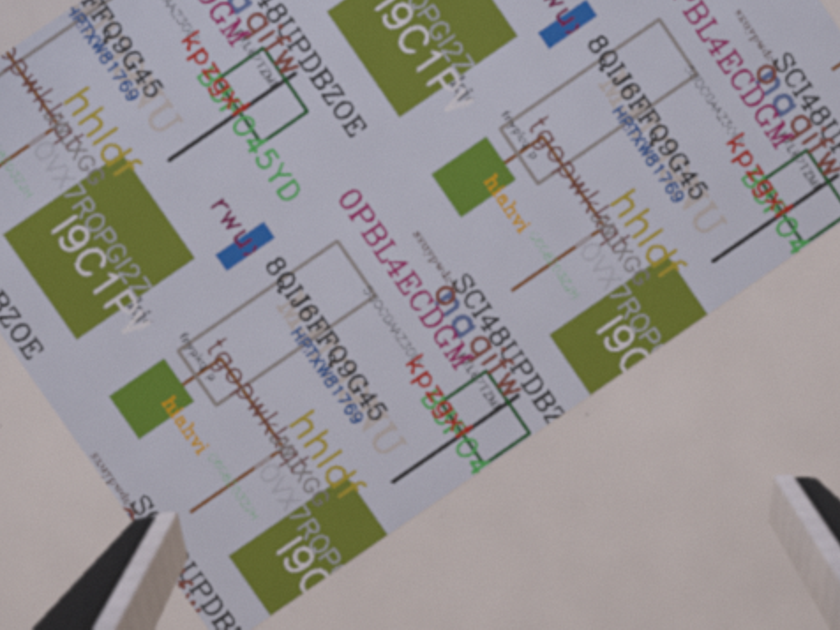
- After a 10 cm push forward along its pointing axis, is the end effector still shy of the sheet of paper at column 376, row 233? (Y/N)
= Y
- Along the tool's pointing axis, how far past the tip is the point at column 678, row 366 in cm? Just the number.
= 16.5
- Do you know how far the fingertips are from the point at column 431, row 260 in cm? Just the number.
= 18.4
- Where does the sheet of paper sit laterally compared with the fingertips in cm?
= 3.1 left
